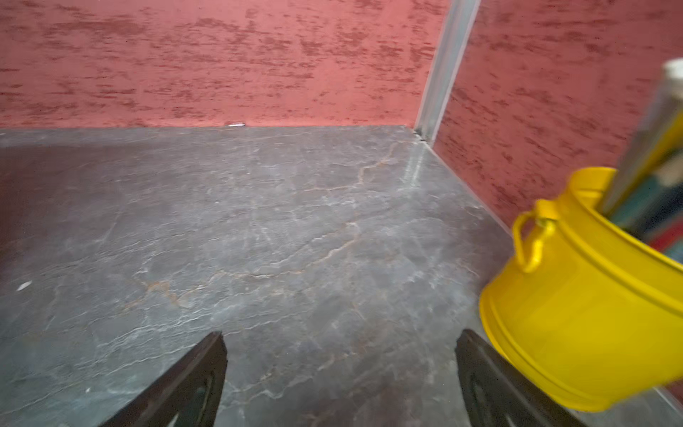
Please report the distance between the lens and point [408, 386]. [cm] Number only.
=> 15.7
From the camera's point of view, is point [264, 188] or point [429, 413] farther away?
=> point [264, 188]
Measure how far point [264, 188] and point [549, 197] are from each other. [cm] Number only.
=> 36.0
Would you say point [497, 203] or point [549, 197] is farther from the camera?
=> point [497, 203]
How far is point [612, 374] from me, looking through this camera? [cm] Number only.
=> 13.2
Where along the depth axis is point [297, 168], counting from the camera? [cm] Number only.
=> 33.7
